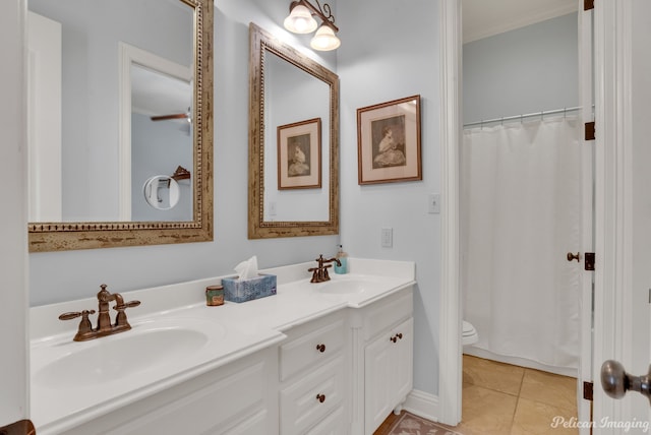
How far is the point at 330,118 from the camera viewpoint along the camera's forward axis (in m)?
2.17

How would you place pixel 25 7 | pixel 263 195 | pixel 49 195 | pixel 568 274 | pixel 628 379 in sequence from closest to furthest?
pixel 25 7 → pixel 628 379 → pixel 49 195 → pixel 263 195 → pixel 568 274

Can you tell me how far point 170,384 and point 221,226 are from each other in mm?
856

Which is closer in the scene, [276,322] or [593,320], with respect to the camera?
[276,322]

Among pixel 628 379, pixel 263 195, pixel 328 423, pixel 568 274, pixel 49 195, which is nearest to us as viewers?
pixel 628 379

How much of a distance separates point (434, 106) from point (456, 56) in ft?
0.89

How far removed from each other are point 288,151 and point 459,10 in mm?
1214

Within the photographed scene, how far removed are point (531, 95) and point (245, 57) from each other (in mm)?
2348

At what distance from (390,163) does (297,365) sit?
1.31 meters

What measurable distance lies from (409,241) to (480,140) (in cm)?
133

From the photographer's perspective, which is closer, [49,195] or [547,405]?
[49,195]

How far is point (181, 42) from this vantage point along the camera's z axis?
4.45 ft

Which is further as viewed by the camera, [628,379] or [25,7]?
[628,379]

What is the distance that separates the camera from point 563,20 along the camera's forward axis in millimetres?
2576

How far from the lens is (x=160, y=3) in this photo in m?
1.29

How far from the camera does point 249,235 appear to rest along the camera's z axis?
1636mm

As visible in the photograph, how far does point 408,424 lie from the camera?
180 centimetres

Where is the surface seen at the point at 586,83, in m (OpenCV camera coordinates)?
(1.11, -0.57, 1.40)

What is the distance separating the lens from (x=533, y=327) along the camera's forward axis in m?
2.47

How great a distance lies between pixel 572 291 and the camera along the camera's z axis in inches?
92.4

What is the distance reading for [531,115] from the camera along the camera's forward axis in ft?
8.27

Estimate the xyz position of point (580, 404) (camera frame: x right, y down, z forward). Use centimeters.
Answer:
(117, 86, 152)

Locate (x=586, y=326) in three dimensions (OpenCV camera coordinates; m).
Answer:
(1.12, 0.47, 1.42)
